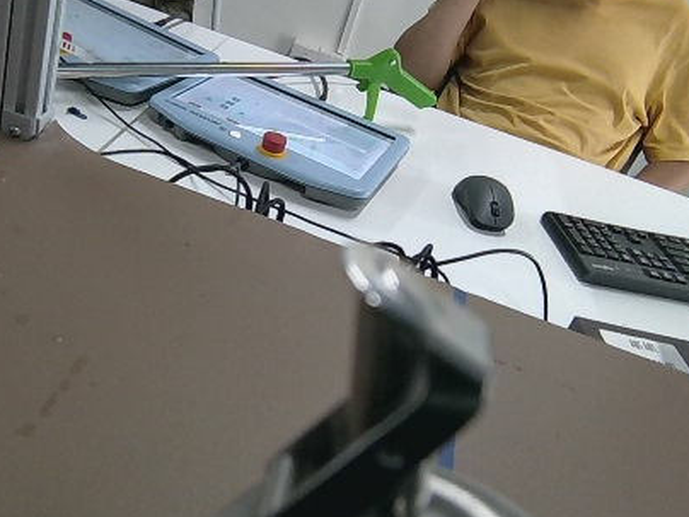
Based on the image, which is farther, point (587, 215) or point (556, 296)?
point (587, 215)

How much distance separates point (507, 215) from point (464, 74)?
22.88 inches

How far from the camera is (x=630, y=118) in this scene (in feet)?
4.930

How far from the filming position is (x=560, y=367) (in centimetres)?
61.8

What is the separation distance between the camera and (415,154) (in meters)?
1.117

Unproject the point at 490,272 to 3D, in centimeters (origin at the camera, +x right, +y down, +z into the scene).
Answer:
(16.4, 1.5, 91.3)

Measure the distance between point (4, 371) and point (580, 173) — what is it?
101.4 centimetres

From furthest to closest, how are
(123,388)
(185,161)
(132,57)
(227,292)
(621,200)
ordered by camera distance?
1. (621,200)
2. (132,57)
3. (185,161)
4. (227,292)
5. (123,388)

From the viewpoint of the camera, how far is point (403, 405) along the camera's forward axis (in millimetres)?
169

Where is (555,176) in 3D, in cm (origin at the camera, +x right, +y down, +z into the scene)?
(31.6, -12.4, 121.3)

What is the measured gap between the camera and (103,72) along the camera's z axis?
0.937m

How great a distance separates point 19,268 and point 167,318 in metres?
0.104

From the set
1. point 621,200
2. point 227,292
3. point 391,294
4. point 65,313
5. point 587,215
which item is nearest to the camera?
point 391,294

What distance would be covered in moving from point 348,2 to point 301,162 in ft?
5.509

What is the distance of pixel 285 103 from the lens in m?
1.060

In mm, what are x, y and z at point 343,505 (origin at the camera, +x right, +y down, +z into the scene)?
(0, 54, 176)

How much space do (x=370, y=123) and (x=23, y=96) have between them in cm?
55.8

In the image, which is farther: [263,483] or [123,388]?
[123,388]

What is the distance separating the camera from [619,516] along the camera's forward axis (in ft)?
1.665

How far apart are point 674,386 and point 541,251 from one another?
1.200ft

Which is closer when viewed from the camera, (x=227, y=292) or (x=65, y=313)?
(x=65, y=313)

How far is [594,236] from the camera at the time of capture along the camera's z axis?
1040mm

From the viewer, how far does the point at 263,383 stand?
0.498 metres
